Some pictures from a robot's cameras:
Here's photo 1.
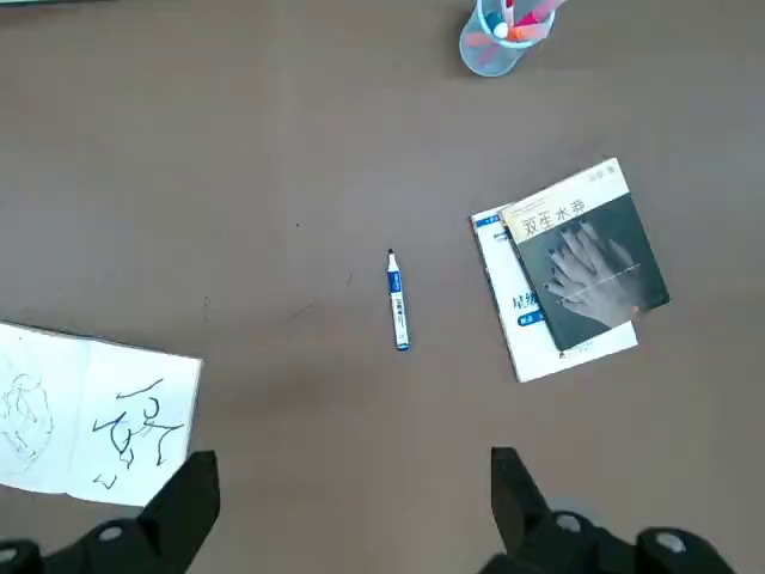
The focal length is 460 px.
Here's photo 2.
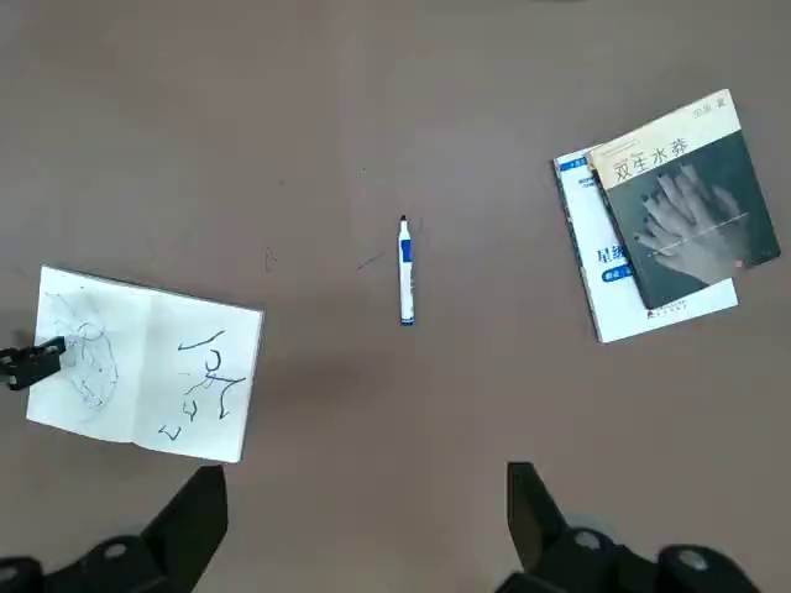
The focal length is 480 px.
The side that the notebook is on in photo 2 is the left.
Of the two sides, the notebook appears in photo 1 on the left.
